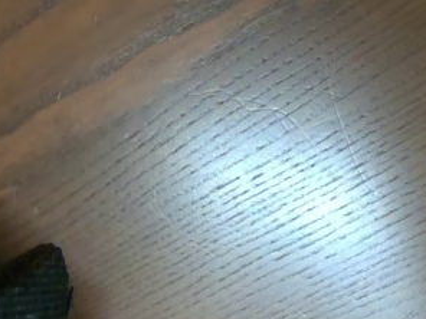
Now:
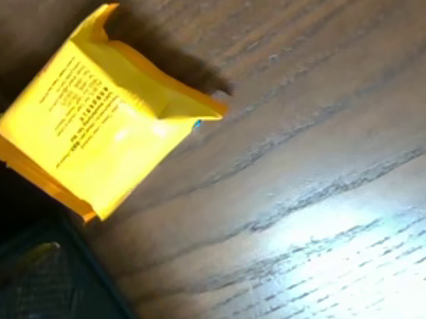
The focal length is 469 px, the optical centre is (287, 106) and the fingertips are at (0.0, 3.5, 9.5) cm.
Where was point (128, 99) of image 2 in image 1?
out of view
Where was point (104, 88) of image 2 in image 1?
out of view
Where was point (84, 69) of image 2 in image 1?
out of view
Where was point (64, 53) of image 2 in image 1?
out of view
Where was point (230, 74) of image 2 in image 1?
out of view
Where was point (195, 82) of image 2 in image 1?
out of view
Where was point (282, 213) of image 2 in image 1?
[28, 114]
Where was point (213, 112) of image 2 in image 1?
out of view
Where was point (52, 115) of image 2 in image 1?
out of view
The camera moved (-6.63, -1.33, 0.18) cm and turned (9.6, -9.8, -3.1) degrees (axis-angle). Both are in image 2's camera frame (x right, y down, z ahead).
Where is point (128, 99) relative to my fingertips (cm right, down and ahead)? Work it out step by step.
Match in image 1: out of view, so can't triangulate
Depth by eye: about 15.3 cm
Right of the camera = (x - centre x) * depth / focal length = (128 - 287) * 15.3 / 469 = -5.2 cm
Down from the camera = (y - centre y) * depth / focal length = (99 - 106) * 15.3 / 469 = -0.2 cm
From the fingertips = (right, down, depth) - fingertips = (-5.2, -0.2, 15.3) - (0.0, 3.5, 9.5) = (-5.2, -3.7, 5.8) cm
Between the fingers? no
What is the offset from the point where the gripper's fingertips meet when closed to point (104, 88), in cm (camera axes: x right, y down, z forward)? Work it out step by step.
Match in image 1: out of view, so can't triangulate
Depth by eye: about 15.2 cm
Right of the camera = (x - centre x) * depth / focal length = (104 - 287) * 15.2 / 469 = -5.9 cm
Down from the camera = (y - centre y) * depth / focal length = (88 - 106) * 15.2 / 469 = -0.6 cm
From the fingertips = (right, down, depth) - fingertips = (-5.9, -0.6, 15.2) - (0.0, 3.5, 9.5) = (-5.9, -4.1, 5.7) cm
Between the fingers? no
